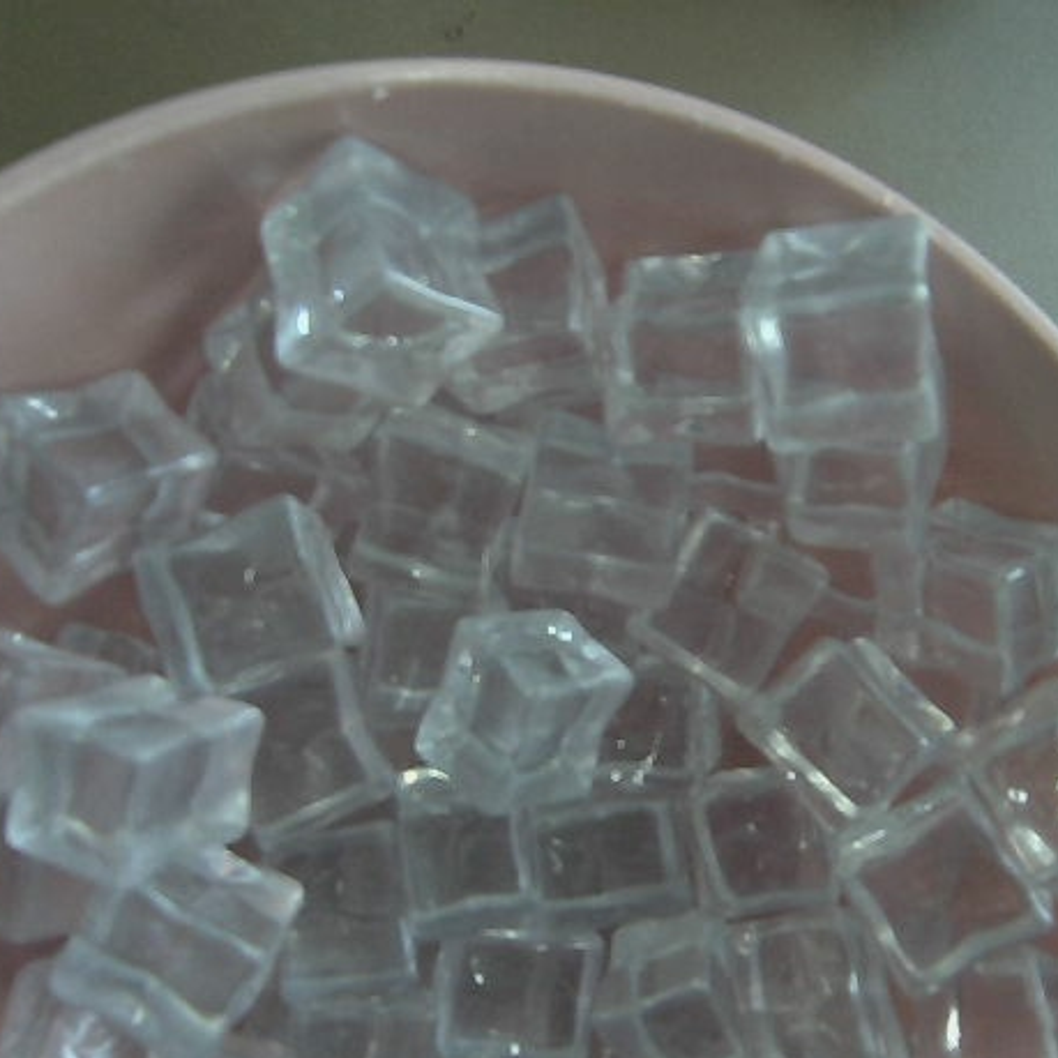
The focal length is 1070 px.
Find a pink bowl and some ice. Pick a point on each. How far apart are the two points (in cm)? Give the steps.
Pink bowl: pixel (86, 263), depth: about 14.5 cm
Ice: pixel (81, 473), depth: about 15.0 cm
Offset in the image plane: about 2.8 cm
Depth offset = 15.0 - 14.5 = 0.5 cm
Total distance = sqrt(offset in the image plane^2 + depth offset^2) = sqrt(2.8^2 + 0.5^2) = 2.8 cm
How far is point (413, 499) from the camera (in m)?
0.165
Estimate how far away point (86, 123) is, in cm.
21.0
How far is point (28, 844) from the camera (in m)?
0.148
